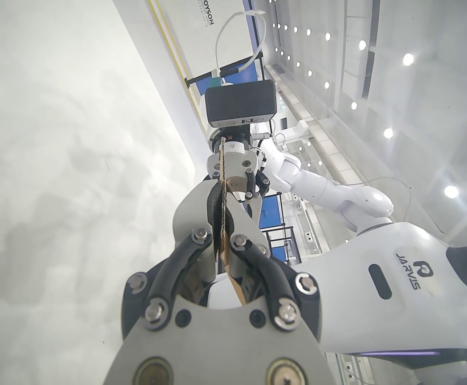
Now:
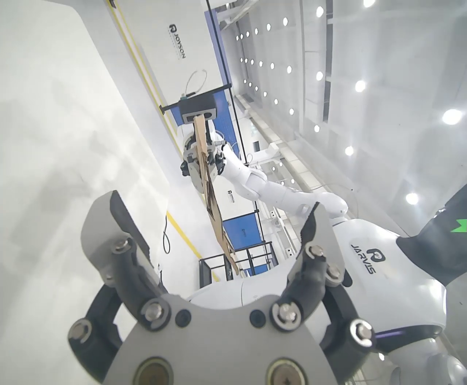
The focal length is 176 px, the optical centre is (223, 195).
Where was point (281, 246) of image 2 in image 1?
[300, 230]
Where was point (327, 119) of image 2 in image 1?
[366, 95]
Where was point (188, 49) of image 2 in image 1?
[217, 15]
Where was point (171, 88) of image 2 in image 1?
[197, 58]
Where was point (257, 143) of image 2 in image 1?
[284, 119]
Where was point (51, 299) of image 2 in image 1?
[81, 297]
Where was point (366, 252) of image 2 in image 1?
[413, 264]
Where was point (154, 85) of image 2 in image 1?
[179, 56]
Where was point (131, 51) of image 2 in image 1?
[156, 18]
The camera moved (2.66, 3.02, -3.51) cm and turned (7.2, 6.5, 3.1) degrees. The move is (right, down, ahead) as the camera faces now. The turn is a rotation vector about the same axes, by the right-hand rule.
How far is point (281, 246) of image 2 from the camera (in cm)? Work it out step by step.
In image 1: (300, 230)
Lens distortion: small
Without the rotation = (300, 230) rotated by (-7.2, -6.5, -3.1) degrees = (282, 248)
Disparity in y = 248 - 246 = 2 px, too small to triangulate
Depth by eye ≈ 523.1 cm
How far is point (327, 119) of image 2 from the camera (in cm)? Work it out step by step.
In image 1: (366, 95)
Lens distortion: too large to triangulate
Depth by eye ≈ 428.6 cm
